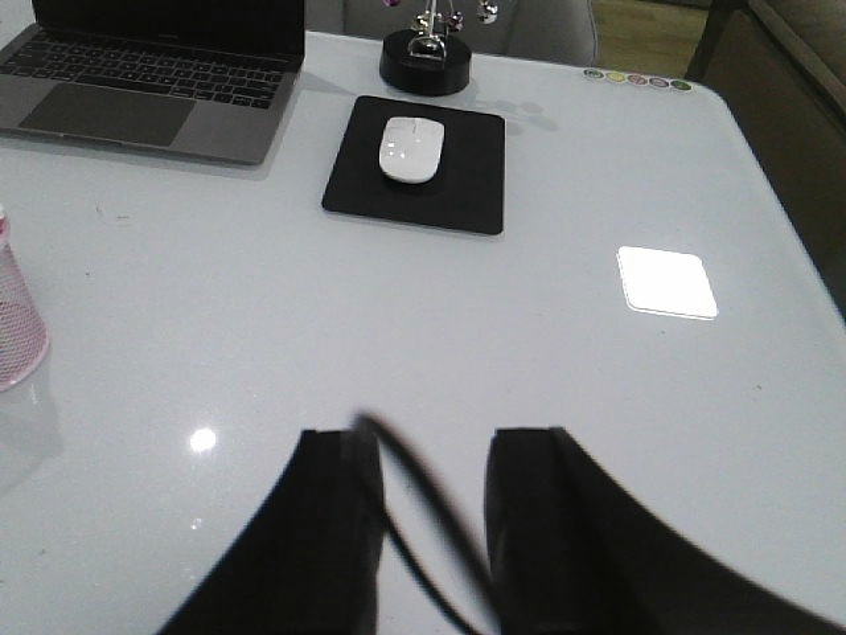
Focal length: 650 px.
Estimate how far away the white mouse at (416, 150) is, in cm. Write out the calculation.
Real size ≈ 5.5 cm
Opposite edges: (381, 145), (439, 154)
Size in the image = √((439 − 381)² + (154 − 145)²) = 59 px
Distance = focal length × real size ÷ size in the image = 650 × 5.5 ÷ 59 = 60.6 cm
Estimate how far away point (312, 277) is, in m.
0.514
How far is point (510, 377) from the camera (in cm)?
46.6
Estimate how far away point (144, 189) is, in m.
0.565
